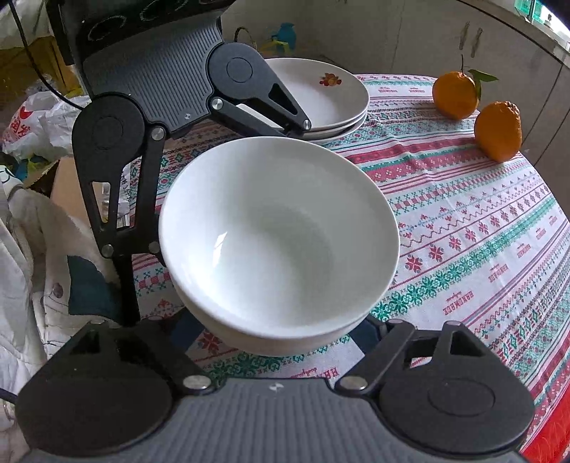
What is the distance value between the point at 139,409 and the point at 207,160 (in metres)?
0.11

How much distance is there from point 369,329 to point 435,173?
0.24 m

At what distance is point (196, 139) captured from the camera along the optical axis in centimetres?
27.8

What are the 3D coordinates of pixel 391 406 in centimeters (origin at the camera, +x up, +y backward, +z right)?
(-3.5, -4.5, 2.5)

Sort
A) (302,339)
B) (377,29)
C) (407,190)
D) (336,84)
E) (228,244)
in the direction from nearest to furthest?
(302,339), (228,244), (407,190), (336,84), (377,29)

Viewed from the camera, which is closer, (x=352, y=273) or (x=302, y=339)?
(x=302, y=339)

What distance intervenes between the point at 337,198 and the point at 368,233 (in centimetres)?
2.6

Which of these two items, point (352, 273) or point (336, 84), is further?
point (336, 84)

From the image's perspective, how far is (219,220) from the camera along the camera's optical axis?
0.13 meters

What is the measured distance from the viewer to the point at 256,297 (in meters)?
0.12

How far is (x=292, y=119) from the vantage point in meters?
0.16

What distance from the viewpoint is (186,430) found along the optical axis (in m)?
0.04

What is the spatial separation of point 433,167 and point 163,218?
28.8cm

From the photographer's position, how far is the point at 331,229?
13.6 centimetres

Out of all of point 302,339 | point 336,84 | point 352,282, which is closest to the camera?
point 302,339

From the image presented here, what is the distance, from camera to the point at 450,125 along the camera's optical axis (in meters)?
0.31

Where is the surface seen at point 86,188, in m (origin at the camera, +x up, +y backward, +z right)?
(0.028, -0.107, -0.096)

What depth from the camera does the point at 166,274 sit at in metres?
0.19

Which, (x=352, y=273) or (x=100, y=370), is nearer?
(x=100, y=370)

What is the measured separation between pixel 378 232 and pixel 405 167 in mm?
188

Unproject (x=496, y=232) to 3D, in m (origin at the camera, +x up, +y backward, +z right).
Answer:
(0.013, -0.216, 0.243)

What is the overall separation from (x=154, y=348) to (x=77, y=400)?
3.2 centimetres

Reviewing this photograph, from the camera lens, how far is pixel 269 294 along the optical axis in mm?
126
